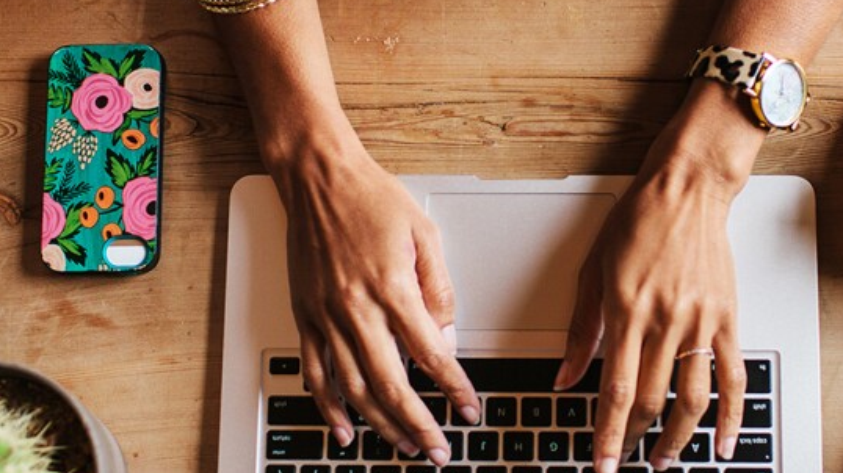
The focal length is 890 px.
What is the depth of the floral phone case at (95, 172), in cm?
72.2
